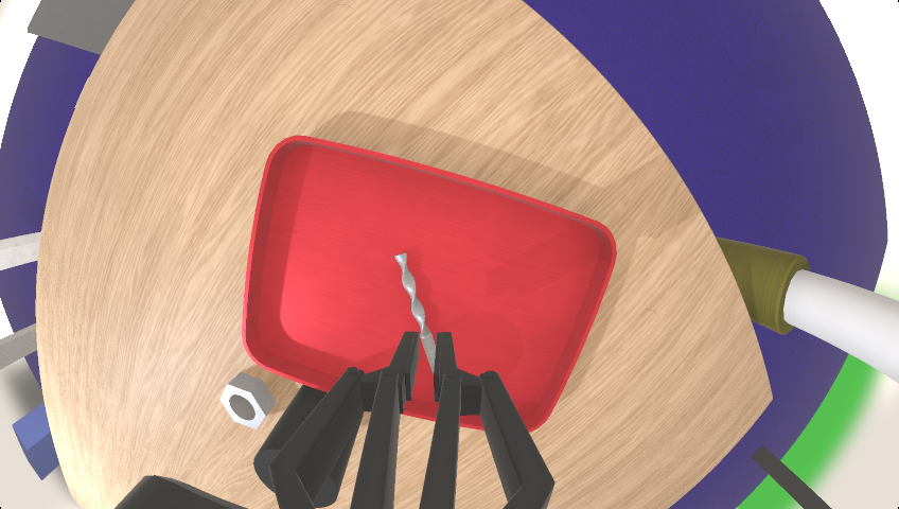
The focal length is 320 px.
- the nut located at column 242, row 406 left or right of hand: left
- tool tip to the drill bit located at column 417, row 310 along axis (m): 0.03
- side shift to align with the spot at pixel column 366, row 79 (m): 0.04 to the left
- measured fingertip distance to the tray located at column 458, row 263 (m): 0.05
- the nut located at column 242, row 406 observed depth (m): 0.20
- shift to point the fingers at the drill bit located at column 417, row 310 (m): 0.01 to the left; 0.01 up
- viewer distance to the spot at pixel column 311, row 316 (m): 0.20
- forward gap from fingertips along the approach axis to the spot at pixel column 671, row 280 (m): 0.04
